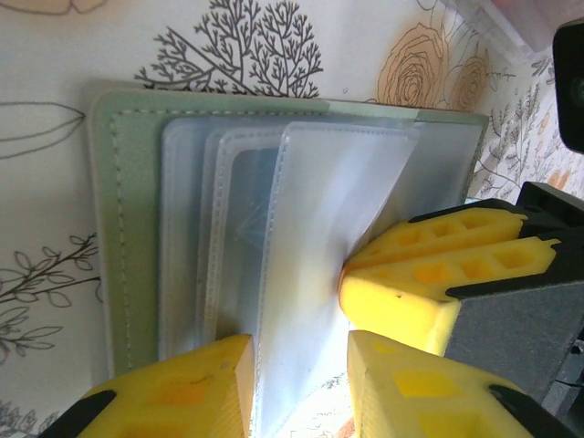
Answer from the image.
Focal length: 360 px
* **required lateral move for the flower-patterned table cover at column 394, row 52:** right
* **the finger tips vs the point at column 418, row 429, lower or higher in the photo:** higher
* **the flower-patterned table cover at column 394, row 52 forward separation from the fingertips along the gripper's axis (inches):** 1.9
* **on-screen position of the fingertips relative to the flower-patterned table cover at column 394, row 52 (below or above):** below
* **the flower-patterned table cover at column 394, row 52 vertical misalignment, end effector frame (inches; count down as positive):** -2.8
